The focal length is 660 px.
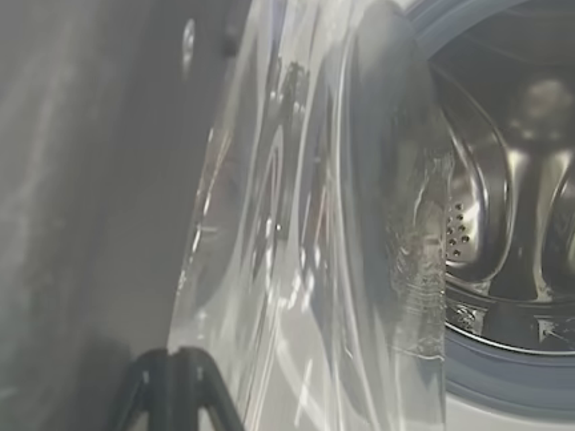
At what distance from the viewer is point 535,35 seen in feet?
1.411

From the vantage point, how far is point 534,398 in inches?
20.25

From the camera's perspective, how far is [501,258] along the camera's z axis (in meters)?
0.509

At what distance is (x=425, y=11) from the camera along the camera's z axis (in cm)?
43.0

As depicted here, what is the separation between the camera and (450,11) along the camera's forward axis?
42.8 centimetres

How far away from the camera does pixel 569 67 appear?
0.440m

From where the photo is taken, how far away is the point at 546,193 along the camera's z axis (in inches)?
18.97

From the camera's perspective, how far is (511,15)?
16.64 inches
